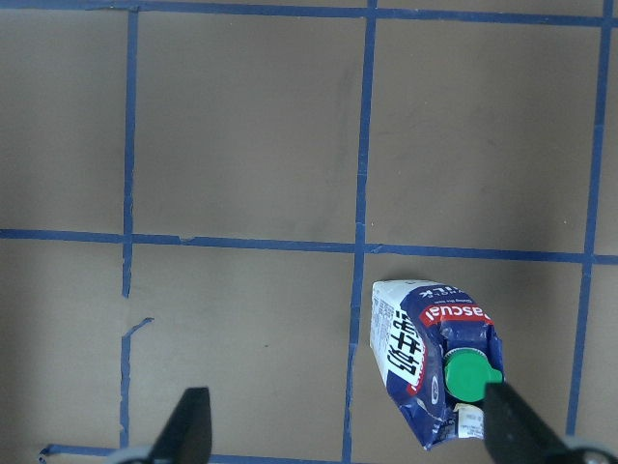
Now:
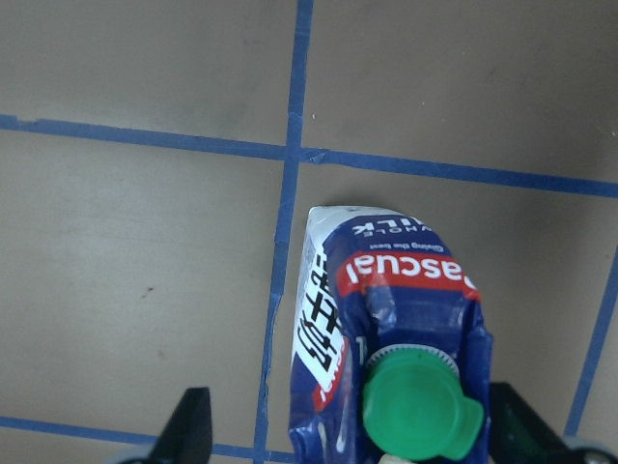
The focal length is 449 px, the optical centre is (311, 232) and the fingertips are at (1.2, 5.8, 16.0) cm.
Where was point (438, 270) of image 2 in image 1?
[471, 311]
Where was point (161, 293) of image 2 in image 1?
[274, 347]
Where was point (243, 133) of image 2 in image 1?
[327, 237]
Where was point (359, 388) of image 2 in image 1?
[442, 368]
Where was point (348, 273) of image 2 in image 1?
[427, 315]
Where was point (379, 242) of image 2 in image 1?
[438, 300]
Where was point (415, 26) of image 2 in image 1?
[432, 166]
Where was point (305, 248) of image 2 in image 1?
[380, 309]
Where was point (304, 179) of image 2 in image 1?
[368, 264]
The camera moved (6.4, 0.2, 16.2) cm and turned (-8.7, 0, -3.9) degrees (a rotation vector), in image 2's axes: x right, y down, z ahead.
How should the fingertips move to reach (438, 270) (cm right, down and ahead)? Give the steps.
Match in image 1: (471, 311)
Lens distortion: small
With the camera's turn undone = (471, 311) rotated by (8.7, 0, 3.9) degrees = (465, 253)
Parallax in x = 465 - 438 = 27 px
Pixels from centre = 465 - 311 = 154 px
Depth = (focal length * move right - pixels from centre * move ahead) / parallax = (449 * 6.4 - 154 * 16.2) / 27 = (2873.6 - 2494.8) / 27 = 378.8 / 27 = 14.0 cm
Right of the camera = (x - centre x) * depth / focal length = (438 - 311) * 14.0 / 449 = 4.0 cm
Down from the camera = (y - centre y) * depth / focal length = (270 - 232) * 14.0 / 449 = 1.2 cm
Offset = (right, down, depth) - fingertips = (4.0, 1.2, 14.0) - (1.2, 5.8, 16.0) = (2.8, -4.6, -2.0) cm
Between the fingers? no
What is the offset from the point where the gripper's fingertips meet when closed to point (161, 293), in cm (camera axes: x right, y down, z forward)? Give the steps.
Match in image 1: (274, 347)
Lens distortion: small
With the camera's turn undone = (274, 347) rotated by (8.7, 0, 3.9) degrees = (270, 274)
Parallax in x = 270 - 161 = 109 px
Pixels from centre = 270 - 311 = -41 px
Depth = (focal length * move right - pixels from centre * move ahead) / parallax = (449 * 6.4 - (-41) * 16.2) / 109 = (2873.6 - (-664.2)) / 109 = 3537.8 / 109 = 32.5 cm
Right of the camera = (x - centre x) * depth / focal length = (161 - 311) * 32.5 / 449 = -10.9 cm
Down from the camera = (y - centre y) * depth / focal length = (293 - 232) * 32.5 / 449 = 4.4 cm
Offset = (right, down, depth) - fingertips = (-10.9, 4.4, 32.5) - (1.2, 5.8, 16.0) = (-12.1, -1.4, 16.5) cm
Between the fingers? no
